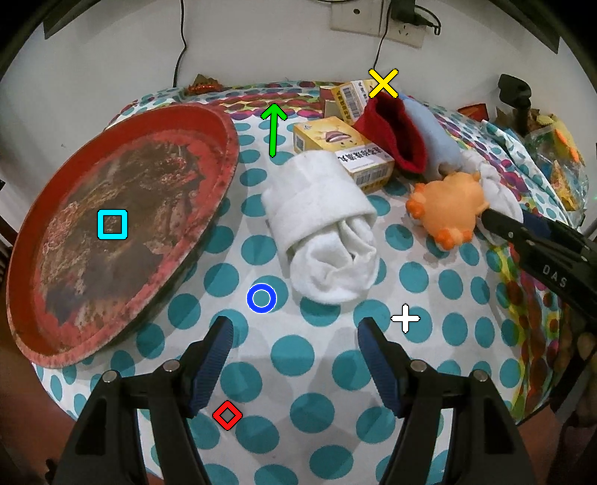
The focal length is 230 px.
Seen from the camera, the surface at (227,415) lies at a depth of 10.3cm.
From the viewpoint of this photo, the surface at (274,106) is 27.0cm away.
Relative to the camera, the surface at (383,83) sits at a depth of 28.7cm.
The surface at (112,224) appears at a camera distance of 16.9cm.
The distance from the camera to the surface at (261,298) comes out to 13.8cm.
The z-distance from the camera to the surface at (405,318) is 13.1cm.
